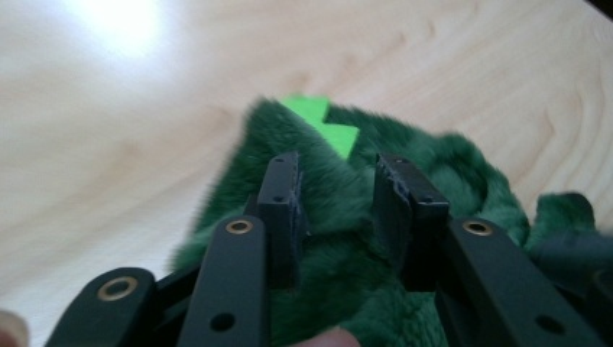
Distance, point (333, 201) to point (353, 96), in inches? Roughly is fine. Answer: 3 in or so.
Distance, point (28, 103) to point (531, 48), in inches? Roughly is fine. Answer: 13 in or so.
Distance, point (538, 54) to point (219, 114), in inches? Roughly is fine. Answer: 10 in or so.
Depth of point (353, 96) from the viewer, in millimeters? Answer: It's roughly 174 mm from the lens.
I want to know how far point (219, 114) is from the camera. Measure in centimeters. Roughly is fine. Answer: Maybe 15 cm.
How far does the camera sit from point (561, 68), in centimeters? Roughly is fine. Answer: Close to 25 cm.
